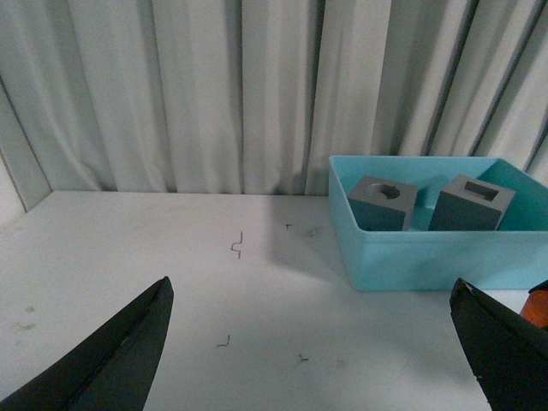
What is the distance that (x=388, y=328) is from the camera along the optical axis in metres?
0.409

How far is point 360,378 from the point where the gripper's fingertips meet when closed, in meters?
0.306

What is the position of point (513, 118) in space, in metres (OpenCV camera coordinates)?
(0.415, -0.159, 0.586)

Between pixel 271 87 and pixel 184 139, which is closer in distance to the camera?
pixel 271 87

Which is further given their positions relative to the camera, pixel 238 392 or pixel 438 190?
pixel 438 190

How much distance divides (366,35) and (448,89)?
186 mm

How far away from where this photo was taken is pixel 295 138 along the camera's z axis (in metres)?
0.609

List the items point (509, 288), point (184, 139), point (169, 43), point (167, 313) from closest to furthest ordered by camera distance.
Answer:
1. point (167, 313)
2. point (509, 288)
3. point (169, 43)
4. point (184, 139)

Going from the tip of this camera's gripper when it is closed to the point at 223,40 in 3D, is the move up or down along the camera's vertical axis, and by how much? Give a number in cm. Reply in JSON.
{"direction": "up", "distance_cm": 27.8}

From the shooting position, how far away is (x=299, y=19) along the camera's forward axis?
0.496m

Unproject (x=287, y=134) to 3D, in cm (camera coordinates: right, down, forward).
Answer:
(2.4, -13.4, 60.7)

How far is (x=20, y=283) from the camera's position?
0.462 meters

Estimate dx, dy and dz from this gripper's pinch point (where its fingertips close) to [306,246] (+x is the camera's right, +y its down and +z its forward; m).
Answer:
(0.044, 0.035, 0.440)

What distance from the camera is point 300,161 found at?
638mm

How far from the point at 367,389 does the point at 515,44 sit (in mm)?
545

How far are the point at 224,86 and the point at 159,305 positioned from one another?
20.33 inches

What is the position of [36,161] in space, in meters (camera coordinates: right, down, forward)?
(-0.441, -0.091, 0.629)

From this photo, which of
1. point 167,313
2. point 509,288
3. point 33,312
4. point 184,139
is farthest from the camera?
point 184,139

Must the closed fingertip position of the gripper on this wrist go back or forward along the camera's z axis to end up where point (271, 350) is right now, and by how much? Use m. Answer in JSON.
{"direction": "forward", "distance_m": 0.279}

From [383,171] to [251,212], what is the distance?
0.813 ft

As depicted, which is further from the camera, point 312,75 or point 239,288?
point 312,75

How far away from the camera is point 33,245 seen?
0.533 metres

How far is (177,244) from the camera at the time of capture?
21.28 inches

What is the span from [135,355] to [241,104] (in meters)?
0.540

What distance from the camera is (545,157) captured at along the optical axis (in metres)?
0.635

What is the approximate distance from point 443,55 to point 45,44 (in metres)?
0.616

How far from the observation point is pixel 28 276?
0.475 metres
